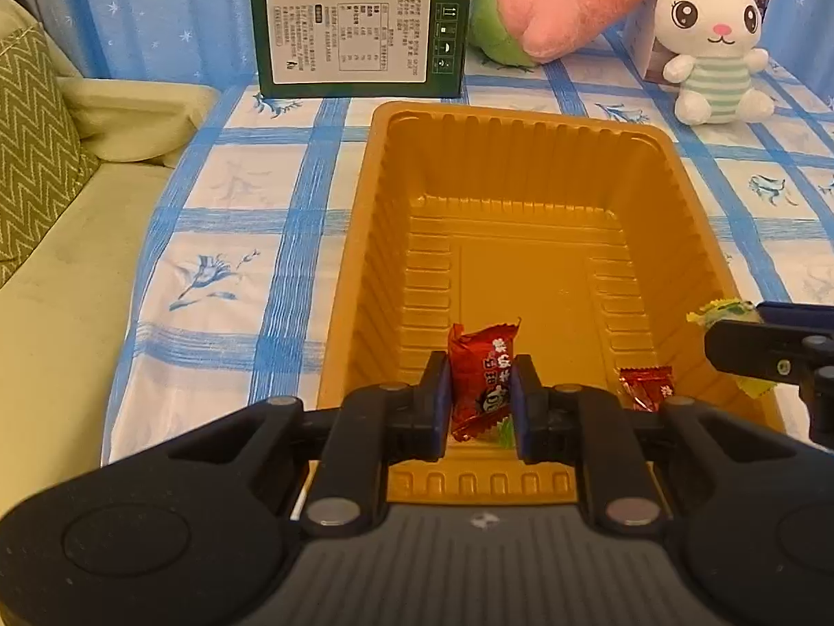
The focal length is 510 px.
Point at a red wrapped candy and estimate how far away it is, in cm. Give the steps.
Location: (481, 377)
Edge pixels: (482, 328), (487, 432)
Size in pixels = sqrt((487 - 482)^2 + (432 - 328)^2) = 104 px
Actual size ≈ 3.1 cm
Distance = focal length * actual size / size in pixels = 510 * 3.1 / 104 = 15.2 cm
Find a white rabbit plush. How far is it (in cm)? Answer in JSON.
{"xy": [710, 40], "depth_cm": 45.6}
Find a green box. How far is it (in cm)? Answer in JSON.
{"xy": [361, 13], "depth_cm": 42.1}
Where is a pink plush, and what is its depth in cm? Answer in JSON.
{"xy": [566, 6], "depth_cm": 49.1}
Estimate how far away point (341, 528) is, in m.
0.056
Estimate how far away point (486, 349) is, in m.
0.147
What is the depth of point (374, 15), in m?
0.425
